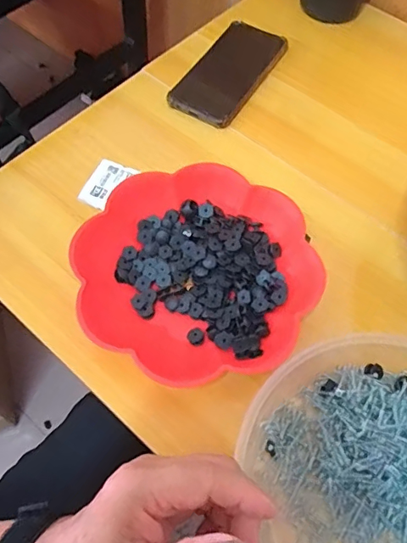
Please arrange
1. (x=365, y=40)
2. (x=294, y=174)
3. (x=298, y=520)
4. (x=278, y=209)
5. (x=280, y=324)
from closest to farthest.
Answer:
(x=298, y=520)
(x=280, y=324)
(x=278, y=209)
(x=294, y=174)
(x=365, y=40)

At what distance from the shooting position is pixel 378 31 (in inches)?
25.23

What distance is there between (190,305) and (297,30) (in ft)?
1.371

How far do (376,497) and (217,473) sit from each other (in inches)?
6.61

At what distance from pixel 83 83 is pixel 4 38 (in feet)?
1.886

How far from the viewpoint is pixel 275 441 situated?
14.36 inches

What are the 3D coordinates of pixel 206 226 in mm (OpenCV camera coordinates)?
(2, -40, 442)

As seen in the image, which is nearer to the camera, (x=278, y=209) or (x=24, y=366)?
(x=278, y=209)

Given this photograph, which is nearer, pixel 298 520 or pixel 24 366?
pixel 298 520

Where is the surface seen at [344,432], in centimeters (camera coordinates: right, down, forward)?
(10.6, 12.1, 36.9)

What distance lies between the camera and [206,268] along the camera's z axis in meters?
0.427

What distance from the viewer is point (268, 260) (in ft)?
1.382

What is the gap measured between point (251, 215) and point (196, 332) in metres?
0.123

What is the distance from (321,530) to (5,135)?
72.2 cm

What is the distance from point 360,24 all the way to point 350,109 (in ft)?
0.583

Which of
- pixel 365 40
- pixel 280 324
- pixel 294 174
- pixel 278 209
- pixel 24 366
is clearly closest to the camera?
pixel 280 324

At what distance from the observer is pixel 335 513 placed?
347 mm

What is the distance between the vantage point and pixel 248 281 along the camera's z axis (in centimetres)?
41.6

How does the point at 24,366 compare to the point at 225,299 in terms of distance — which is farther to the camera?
the point at 24,366

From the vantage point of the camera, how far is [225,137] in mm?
534

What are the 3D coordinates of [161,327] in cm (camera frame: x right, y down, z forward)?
(-3.6, 4.8, 42.0)

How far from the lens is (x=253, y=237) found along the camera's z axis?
1.438 feet

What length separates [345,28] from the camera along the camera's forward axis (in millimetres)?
642
